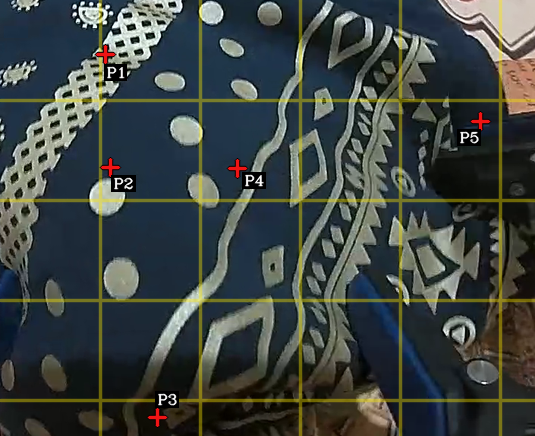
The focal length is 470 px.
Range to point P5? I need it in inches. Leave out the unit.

6.3

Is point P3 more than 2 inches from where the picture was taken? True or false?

True

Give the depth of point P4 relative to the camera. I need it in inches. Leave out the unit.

4.3

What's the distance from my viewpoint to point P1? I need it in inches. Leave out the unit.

4.6

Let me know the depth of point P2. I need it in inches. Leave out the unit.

3.9

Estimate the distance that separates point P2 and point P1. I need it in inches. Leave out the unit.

1.5

